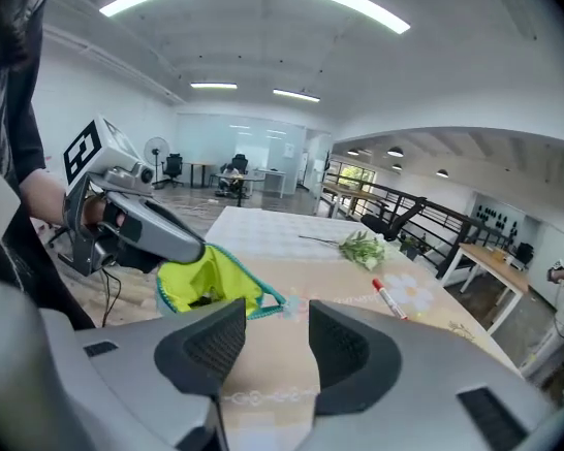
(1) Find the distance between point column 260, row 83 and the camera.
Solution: 13.1 ft
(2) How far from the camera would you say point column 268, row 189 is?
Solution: 17.7 ft
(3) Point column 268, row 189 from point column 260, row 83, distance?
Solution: 12.0 ft
